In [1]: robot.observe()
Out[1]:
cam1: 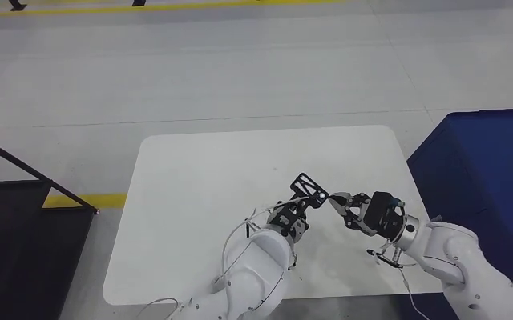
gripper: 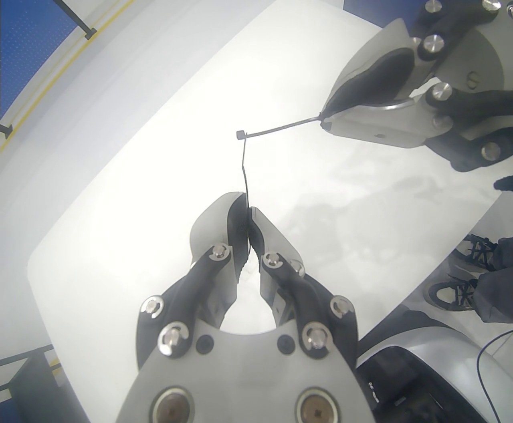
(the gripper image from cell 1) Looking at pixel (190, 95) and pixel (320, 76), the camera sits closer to pixel (320, 76).
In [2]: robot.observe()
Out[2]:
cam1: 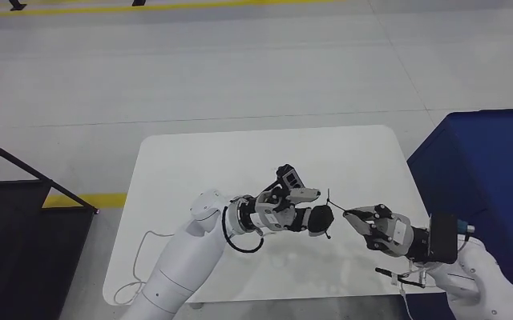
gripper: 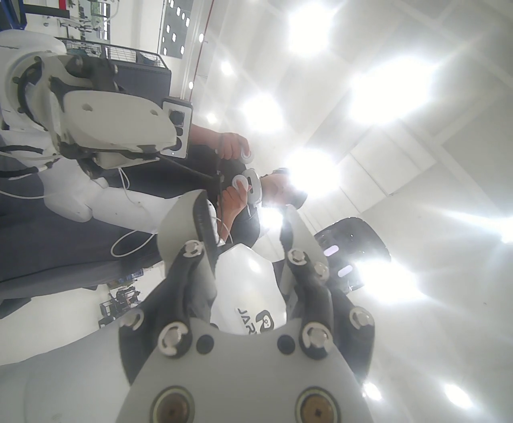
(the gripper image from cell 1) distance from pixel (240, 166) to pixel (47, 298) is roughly 571 millimetres
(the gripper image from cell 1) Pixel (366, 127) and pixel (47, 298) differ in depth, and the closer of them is pixel (366, 127).
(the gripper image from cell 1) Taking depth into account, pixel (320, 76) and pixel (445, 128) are 368 millimetres apart.
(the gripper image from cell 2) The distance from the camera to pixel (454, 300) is 2892 millimetres.
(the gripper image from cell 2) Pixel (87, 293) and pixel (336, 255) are 6028 millimetres apart.
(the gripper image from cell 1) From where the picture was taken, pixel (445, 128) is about 79 millimetres away.
